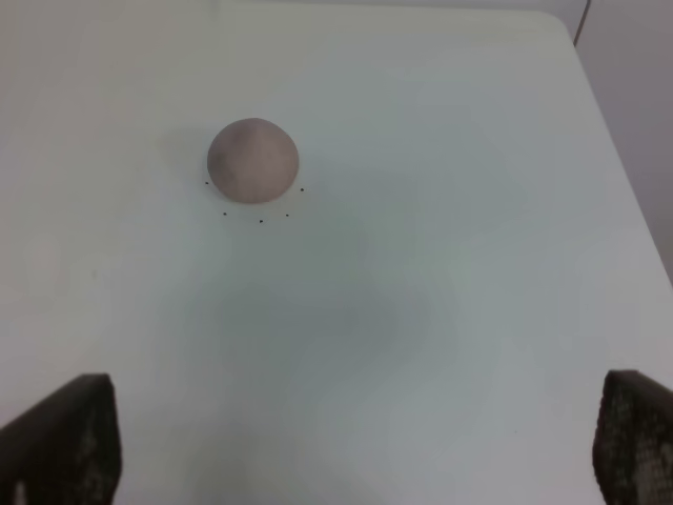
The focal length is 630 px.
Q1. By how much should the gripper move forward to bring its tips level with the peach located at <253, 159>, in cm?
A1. about 35.4 centimetres

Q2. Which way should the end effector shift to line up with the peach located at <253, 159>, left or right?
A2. left

